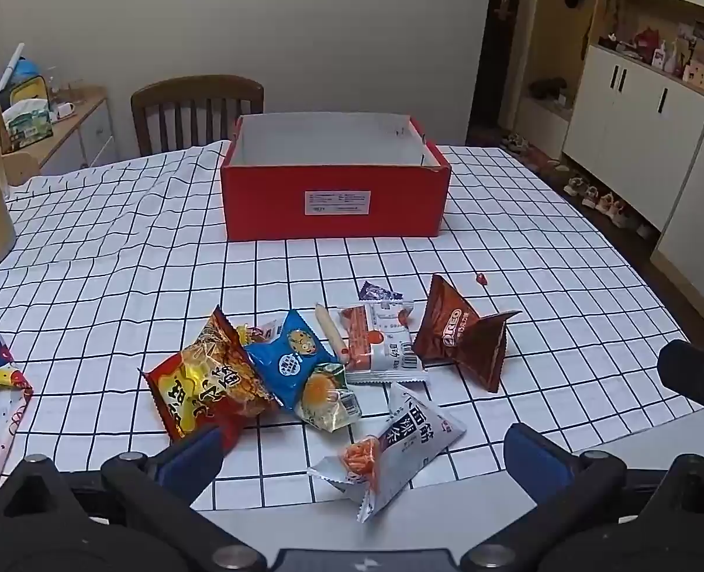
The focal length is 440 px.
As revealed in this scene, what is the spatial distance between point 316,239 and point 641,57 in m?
2.594

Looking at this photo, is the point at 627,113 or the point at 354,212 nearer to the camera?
the point at 354,212

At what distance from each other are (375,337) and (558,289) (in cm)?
27.0

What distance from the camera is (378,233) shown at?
56.3cm

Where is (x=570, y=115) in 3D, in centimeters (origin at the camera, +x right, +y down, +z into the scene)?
(140.9, -114.5, 245.9)

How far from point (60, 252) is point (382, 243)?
45.2cm

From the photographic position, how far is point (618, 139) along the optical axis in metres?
2.060

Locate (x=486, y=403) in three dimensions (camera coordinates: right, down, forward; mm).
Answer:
(121, 104, 371)

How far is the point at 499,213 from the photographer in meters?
0.647

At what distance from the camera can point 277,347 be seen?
1.169ft

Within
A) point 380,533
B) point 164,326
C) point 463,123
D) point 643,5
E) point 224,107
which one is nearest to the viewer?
point 380,533

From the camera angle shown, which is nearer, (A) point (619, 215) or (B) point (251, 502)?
(B) point (251, 502)

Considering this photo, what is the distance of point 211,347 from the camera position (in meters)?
0.316

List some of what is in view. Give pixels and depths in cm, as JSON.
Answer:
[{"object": "grey-white pack", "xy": [399, 448], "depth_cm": 29.4}, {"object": "blue cookie pack", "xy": [293, 361], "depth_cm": 35.3}, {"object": "red-yellow bag", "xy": [206, 384], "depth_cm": 30.2}, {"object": "open red box", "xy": [334, 203], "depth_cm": 52.4}, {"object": "brown Oreo pack", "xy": [463, 337], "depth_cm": 37.2}, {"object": "wooden chair", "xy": [197, 109], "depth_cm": 126.6}]

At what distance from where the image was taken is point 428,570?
0.174 feet

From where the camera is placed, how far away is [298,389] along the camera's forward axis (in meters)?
0.343

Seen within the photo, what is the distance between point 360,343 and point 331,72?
119.5cm

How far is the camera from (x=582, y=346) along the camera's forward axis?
0.433 metres
